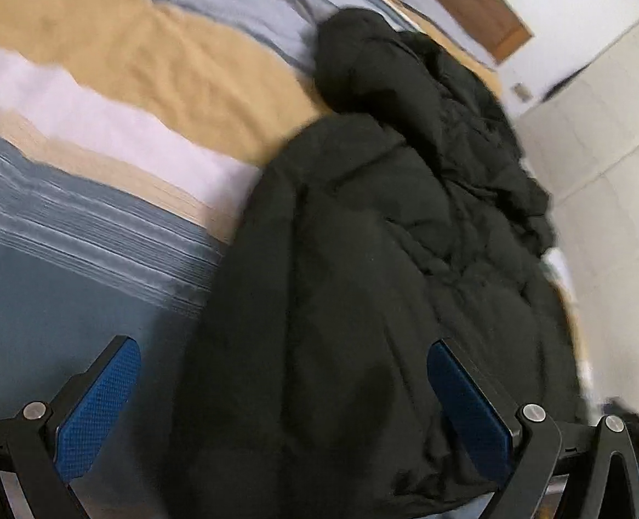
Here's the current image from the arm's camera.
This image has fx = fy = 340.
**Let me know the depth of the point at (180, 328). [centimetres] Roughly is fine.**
Approximately 16 cm.

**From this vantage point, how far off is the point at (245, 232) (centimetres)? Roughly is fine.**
Approximately 17 cm.

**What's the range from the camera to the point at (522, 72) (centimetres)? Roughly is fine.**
Approximately 169 cm.

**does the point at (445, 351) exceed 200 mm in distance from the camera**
No.

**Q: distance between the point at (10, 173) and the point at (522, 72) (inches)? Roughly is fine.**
Approximately 98 in.

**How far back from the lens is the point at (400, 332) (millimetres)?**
Approximately 154 mm.

